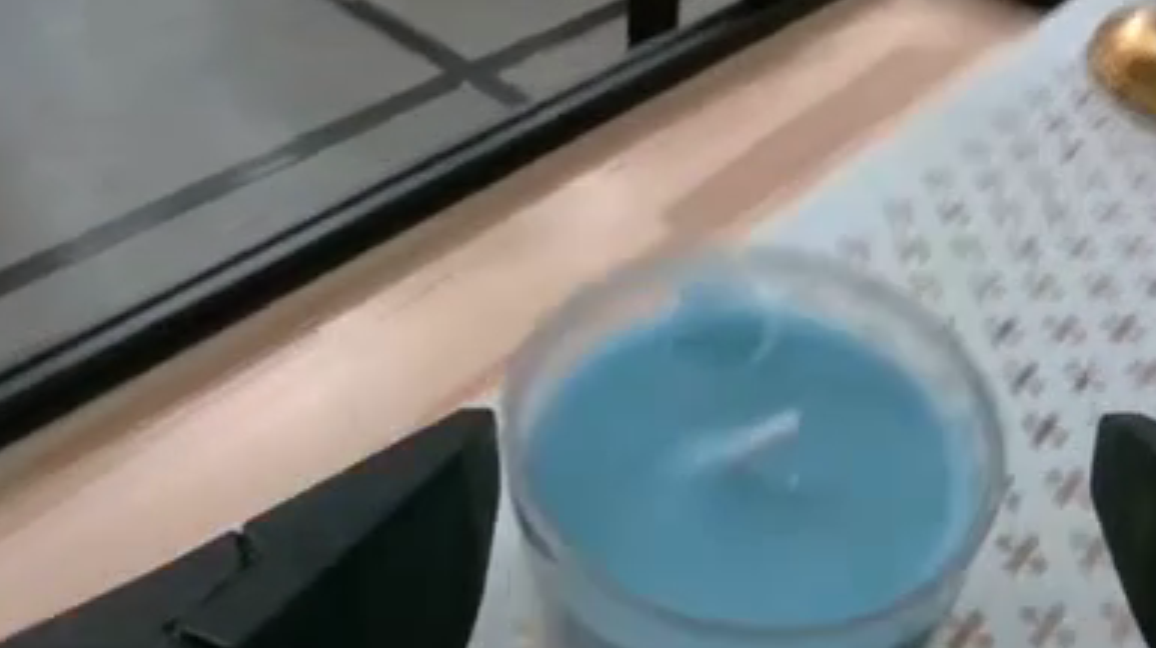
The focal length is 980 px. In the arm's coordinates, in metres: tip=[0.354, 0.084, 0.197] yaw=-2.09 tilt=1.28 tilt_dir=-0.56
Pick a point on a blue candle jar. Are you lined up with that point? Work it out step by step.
Blue candle jar: pixel (749, 490)
Spot straight below the gripper: (800, 471)
Gap right in the image ~ -0.007 m
Gap up in the image ~ -0.008 m
Image right, in the arm's axes = (cos(yaw), sin(yaw)) = (cos(-2.09), sin(-2.09)) = (-0.496, -0.868)
Image up, in the arm's axes = (-sin(yaw), cos(yaw)) = (0.868, -0.496)
Move = gap right * image right + gap up * image up = -0.007 * (-0.496, -0.868) + (-0.008) * (0.868, -0.496) = (-0.003, 0.010) m
New position = tip + move = (0.354, 0.084) + (-0.003, 0.010) = (0.351, 0.094) m
Length of the move = sqrt((-0.003)**2 + 0.010**2) = 0.010 m
Lined up (within 0.02 m)? 0.010 < 0.02, so yes
